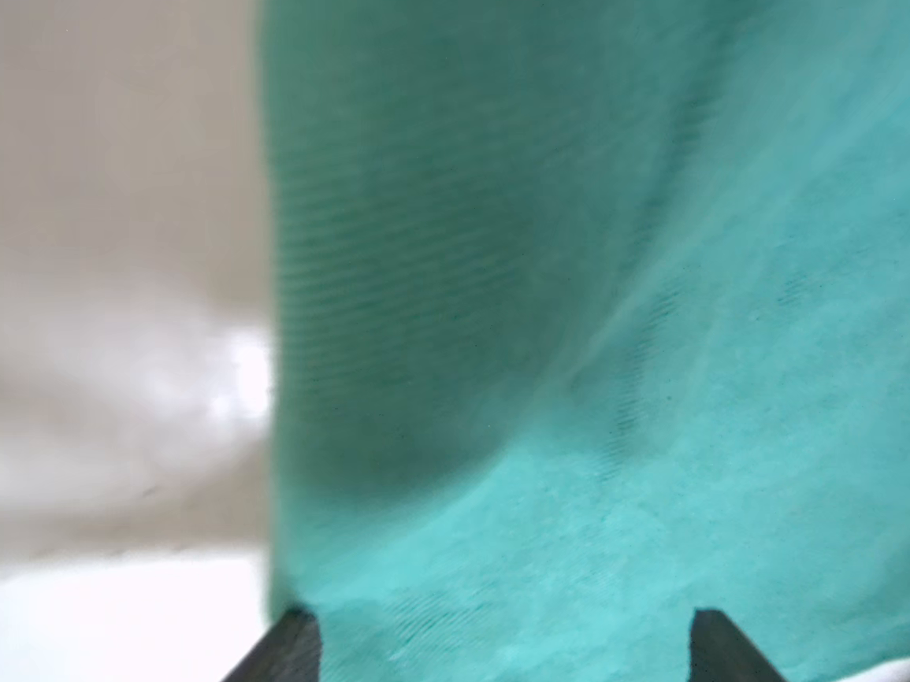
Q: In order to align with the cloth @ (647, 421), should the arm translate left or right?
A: Right.
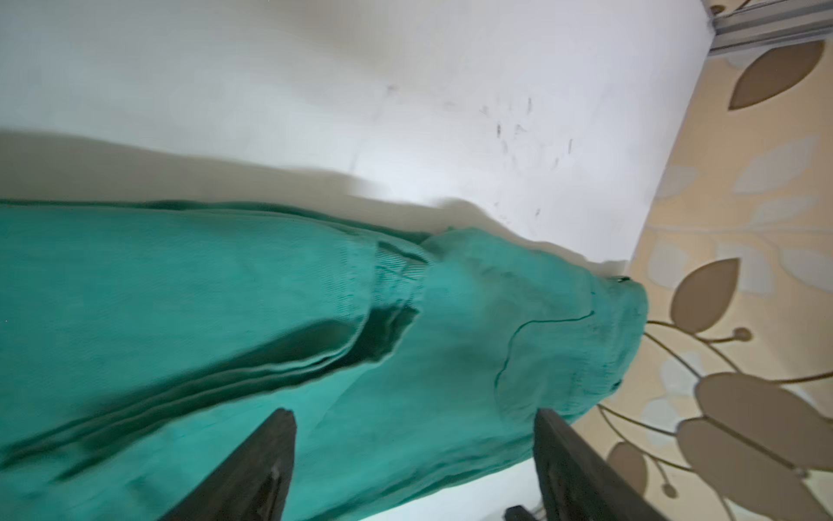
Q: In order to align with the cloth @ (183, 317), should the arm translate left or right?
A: Left.
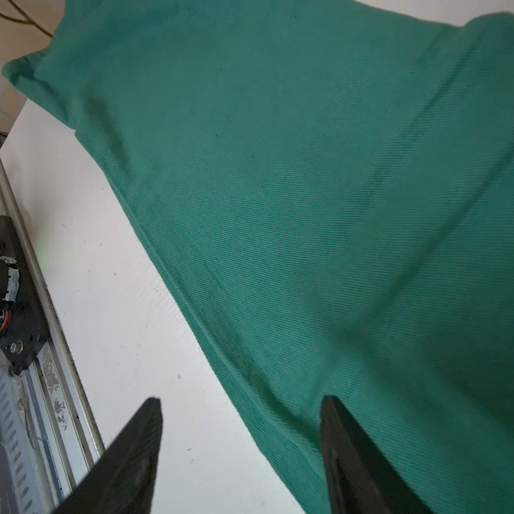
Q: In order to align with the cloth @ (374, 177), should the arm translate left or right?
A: Right.
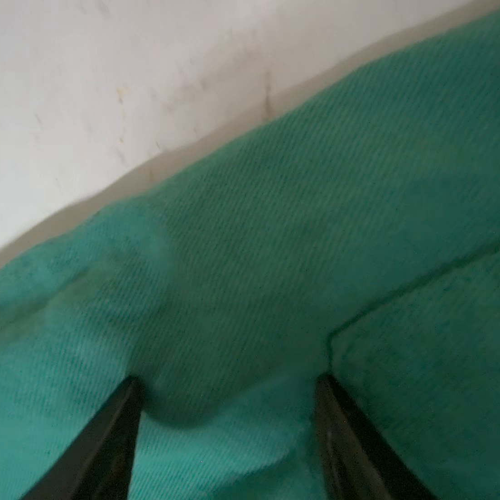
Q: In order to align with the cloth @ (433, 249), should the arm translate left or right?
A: Right.
